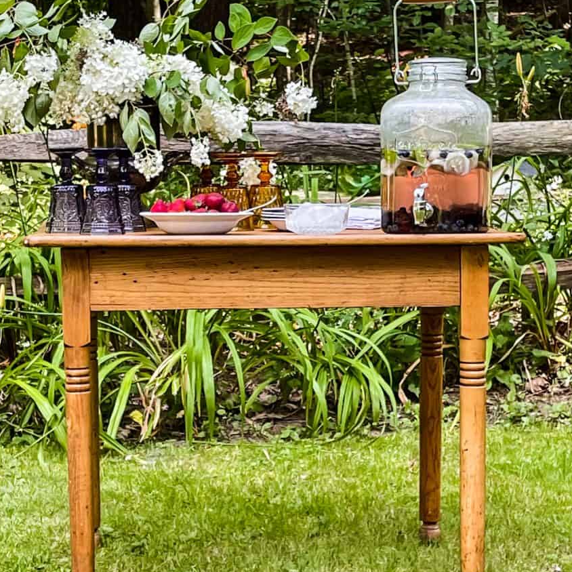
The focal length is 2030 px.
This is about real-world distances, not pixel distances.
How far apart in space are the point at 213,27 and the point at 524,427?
623 centimetres

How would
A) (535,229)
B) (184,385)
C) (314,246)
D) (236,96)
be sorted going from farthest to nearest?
(535,229) > (184,385) > (236,96) > (314,246)

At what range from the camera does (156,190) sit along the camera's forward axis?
30.7ft

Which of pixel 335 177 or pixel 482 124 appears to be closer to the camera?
pixel 482 124

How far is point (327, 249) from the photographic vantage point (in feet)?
15.3

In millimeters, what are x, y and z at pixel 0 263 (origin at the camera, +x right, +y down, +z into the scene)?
(-1151, -89, 8194)

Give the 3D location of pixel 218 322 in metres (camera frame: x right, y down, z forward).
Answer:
(-0.27, 0.15, 8.26)

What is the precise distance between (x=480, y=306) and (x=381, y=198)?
35 cm

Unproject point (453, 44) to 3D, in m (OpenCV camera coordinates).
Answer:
(1.20, -1.72, 14.49)

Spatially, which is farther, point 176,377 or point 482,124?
point 176,377

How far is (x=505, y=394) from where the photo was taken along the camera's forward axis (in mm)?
8884

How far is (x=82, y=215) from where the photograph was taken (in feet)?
16.1

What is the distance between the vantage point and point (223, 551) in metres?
5.64

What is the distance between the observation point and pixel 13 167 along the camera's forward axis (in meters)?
9.31

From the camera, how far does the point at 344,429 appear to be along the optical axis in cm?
795

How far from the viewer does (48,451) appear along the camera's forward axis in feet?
24.9

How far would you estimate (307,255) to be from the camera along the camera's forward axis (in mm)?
4649

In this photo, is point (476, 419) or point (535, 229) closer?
point (476, 419)

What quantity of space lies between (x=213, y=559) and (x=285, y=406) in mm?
3132

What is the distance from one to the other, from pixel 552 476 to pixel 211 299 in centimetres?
257

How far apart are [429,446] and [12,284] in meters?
2.91

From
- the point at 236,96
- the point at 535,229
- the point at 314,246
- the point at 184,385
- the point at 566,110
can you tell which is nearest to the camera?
the point at 314,246

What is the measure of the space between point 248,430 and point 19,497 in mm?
1693
